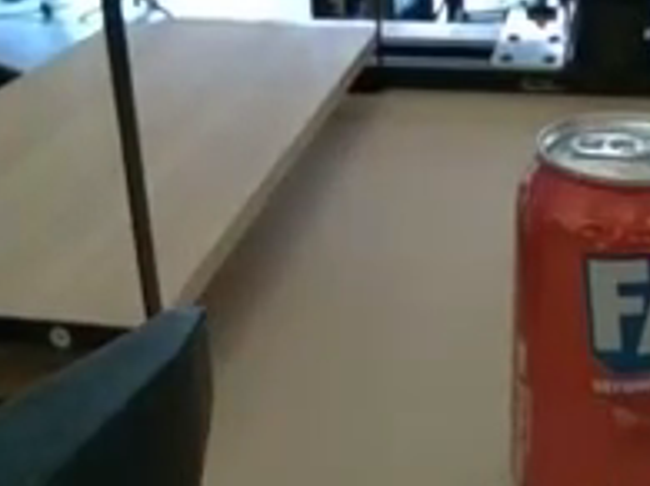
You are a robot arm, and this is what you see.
Query: which of pixel (411, 444) and pixel (198, 351) does the camera see from farther away
Result: Pixel (411, 444) is further.
Query: I'd like the distance from the camera to pixel (645, 131). Report lengths in cm. Round it.
Result: The camera is 32cm from pixel (645, 131).
Query: Identify the one closer to the camera: pixel (575, 221) or pixel (41, 441).
Result: Pixel (41, 441) is closest.
Query: Camera-to-pixel (221, 101) range? Report lengths in cm. Round it.
Result: Close to 60cm.
